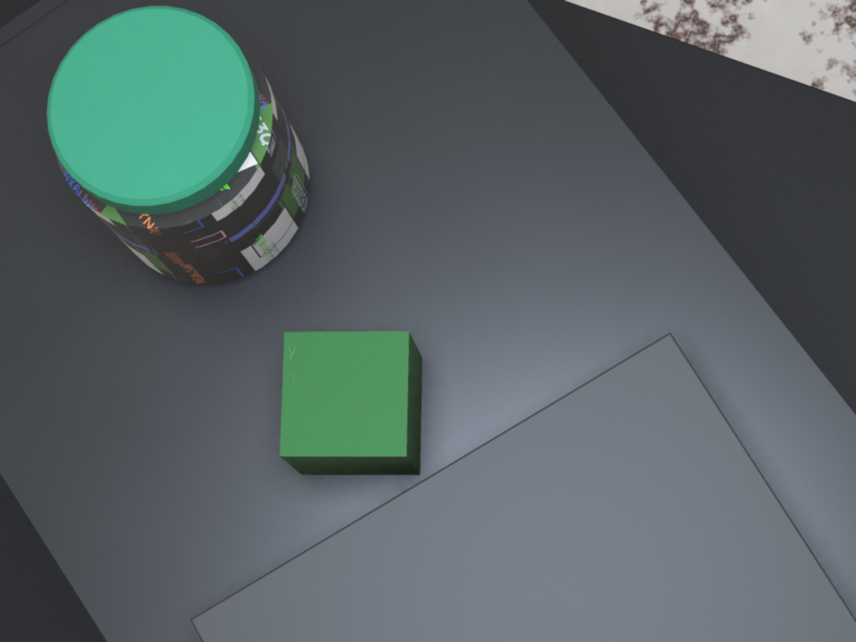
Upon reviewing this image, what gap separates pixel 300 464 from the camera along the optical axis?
70.3cm

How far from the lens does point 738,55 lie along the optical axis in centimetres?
187.6

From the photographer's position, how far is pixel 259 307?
0.750m

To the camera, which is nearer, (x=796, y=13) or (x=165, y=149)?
(x=165, y=149)

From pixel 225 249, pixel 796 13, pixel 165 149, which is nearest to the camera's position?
pixel 165 149

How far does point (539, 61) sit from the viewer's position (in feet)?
2.503

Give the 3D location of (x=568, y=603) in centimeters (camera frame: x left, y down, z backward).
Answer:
(-5.4, 10.8, -66.7)

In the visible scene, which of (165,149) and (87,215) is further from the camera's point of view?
(87,215)

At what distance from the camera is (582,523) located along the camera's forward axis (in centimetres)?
67.3

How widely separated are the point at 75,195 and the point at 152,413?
106 millimetres

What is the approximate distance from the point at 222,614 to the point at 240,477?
7.3 centimetres

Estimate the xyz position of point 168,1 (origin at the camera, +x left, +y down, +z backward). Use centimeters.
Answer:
(11.7, -14.4, -78.8)

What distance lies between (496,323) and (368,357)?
73 millimetres

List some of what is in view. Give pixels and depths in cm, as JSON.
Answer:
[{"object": "cube", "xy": [352, 403], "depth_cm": 68.5}]

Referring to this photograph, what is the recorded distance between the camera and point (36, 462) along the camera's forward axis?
74.4 centimetres

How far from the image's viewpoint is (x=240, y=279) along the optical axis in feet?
2.473

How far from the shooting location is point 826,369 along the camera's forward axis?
3.359 ft

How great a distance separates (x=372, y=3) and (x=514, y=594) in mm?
275
